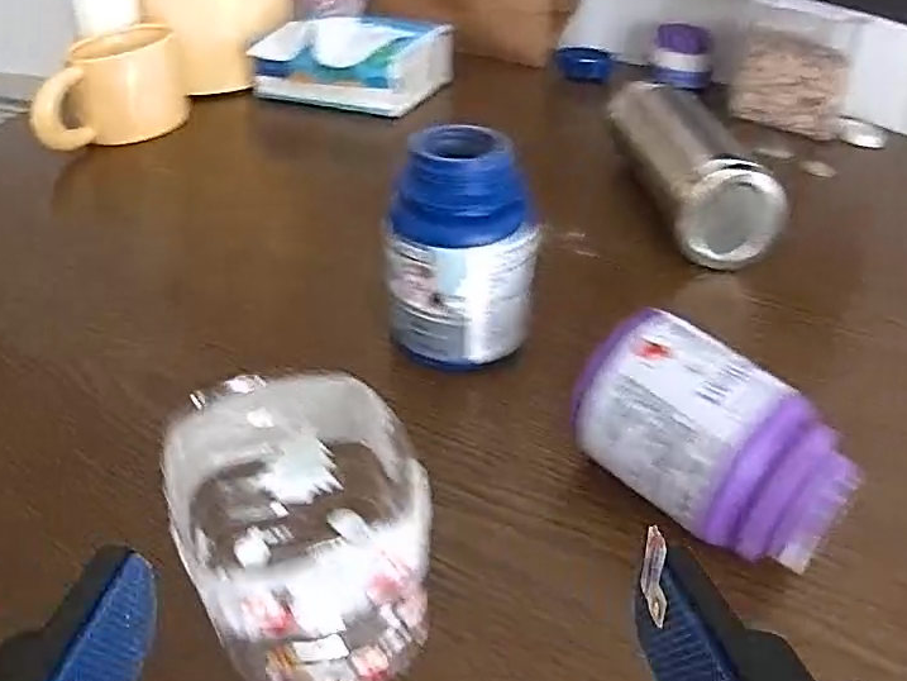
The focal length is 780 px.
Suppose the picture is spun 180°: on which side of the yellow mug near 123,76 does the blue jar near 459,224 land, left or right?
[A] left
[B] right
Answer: A
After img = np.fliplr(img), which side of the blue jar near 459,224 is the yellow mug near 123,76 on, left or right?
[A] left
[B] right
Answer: B
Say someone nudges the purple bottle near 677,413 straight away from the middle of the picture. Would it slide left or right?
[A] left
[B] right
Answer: B
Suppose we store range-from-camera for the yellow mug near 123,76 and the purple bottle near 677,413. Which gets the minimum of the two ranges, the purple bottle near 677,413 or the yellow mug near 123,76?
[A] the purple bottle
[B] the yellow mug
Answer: A
